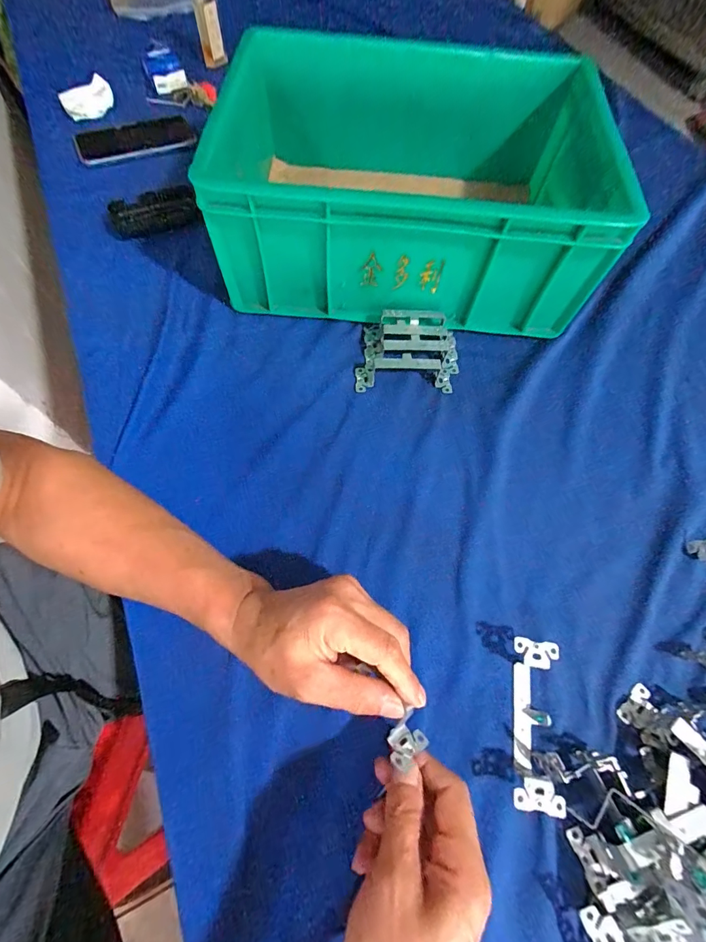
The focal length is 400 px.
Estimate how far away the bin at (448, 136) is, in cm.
46.2
